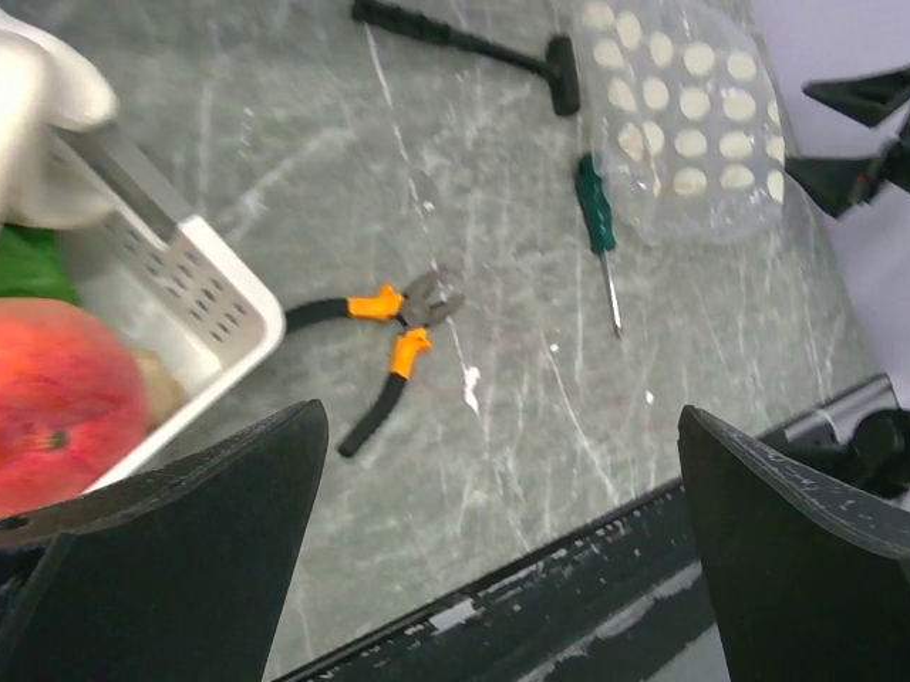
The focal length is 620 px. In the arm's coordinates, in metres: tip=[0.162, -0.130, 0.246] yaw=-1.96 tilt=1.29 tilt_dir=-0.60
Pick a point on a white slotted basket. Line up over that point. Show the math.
White slotted basket: pixel (169, 287)
Going straight down, the gripper lands at: (252, 488)
Error right in the image ~ -0.060 m
Error up in the image ~ 0.092 m
Image right, in the arm's axes = (cos(yaw), sin(yaw)) = (cos(-1.96), sin(-1.96)) = (-0.379, -0.925)
Image up, in the arm's axes = (-sin(yaw), cos(yaw)) = (0.925, -0.379)
Move = error right * image right + error up * image up = -0.060 * (-0.379, -0.925) + 0.092 * (0.925, -0.379) = (0.108, 0.021) m
New position = tip + move = (0.162, -0.130) + (0.108, 0.021) = (0.270, -0.109) m
Distance to move = sqrt(0.108**2 + 0.021**2) = 0.110 m
Lined up before the move (within 0.02 m)? 0.110 >= 0.02, so no
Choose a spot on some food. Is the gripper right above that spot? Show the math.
Food: pixel (36, 394)
Going straight down, the gripper lands at: (252, 488)
Error right in the image ~ -0.096 m
Error up in the image ~ 0.016 m
Image right, in the arm's axes = (cos(yaw), sin(yaw)) = (cos(-1.96), sin(-1.96)) = (-0.379, -0.925)
Image up, in the arm's axes = (-sin(yaw), cos(yaw)) = (0.925, -0.379)
Move = error right * image right + error up * image up = -0.096 * (-0.379, -0.925) + 0.016 * (0.925, -0.379) = (0.051, 0.083) m
New position = tip + move = (0.162, -0.130) + (0.051, 0.083) = (0.213, -0.047) m
Distance to move = sqrt(0.051**2 + 0.083**2) = 0.097 m
Lined up (within 0.02 m)? 0.097 >= 0.02, so no
